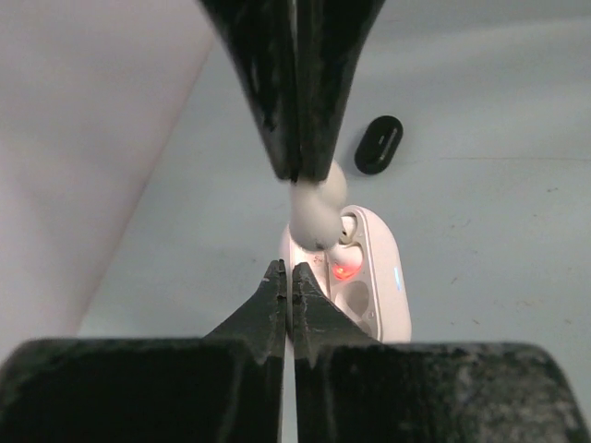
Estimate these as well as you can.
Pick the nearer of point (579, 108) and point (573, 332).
Point (573, 332)
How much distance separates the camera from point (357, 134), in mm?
446 mm
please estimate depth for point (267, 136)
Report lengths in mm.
76 mm
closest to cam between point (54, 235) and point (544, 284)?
Point (544, 284)
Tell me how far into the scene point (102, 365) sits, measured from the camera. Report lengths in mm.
34 mm
